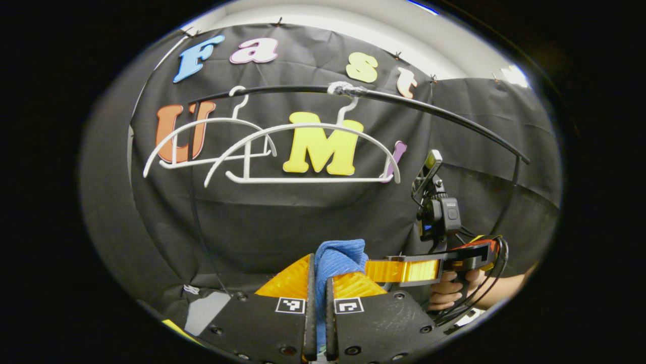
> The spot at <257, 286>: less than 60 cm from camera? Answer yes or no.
no
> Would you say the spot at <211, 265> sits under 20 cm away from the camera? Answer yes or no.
no
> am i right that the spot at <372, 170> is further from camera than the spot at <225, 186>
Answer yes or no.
yes
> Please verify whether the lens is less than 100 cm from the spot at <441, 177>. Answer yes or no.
yes
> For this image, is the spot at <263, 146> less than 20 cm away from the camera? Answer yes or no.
no
